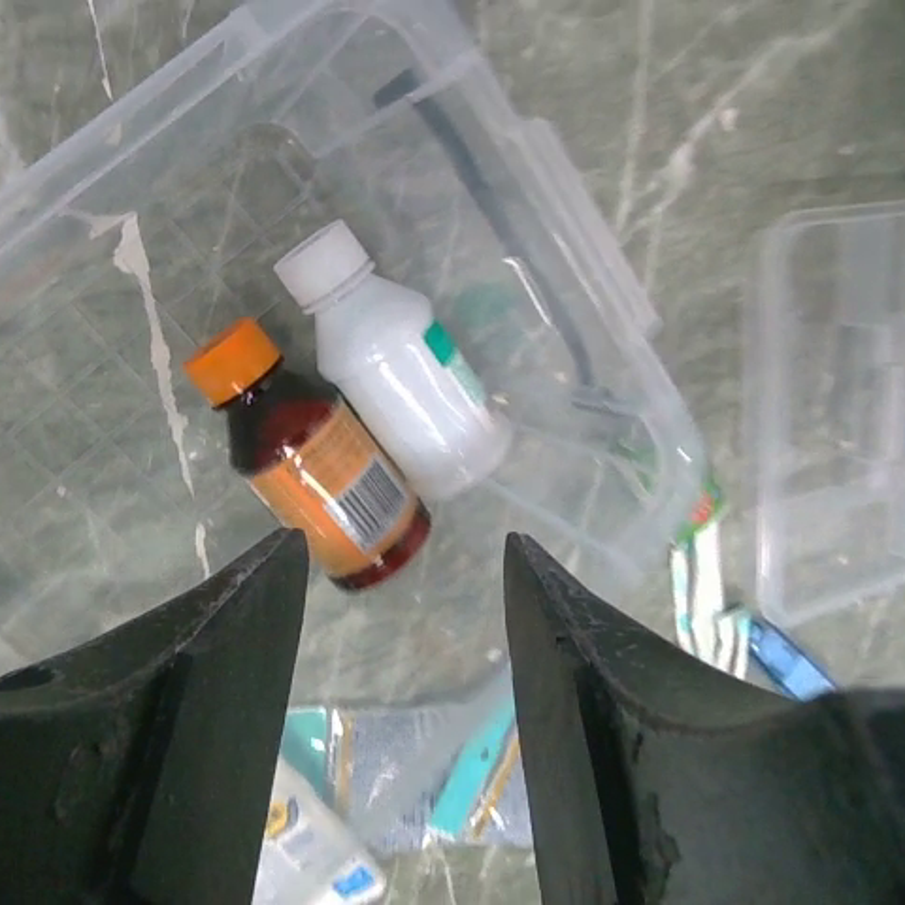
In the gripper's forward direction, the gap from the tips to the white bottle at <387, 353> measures 102 mm.
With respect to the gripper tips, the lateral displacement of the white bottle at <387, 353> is 18 mm to the left.
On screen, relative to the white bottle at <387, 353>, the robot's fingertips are lower.
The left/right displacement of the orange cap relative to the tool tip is 64 mm to the left.
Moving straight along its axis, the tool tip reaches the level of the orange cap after 94 mm.
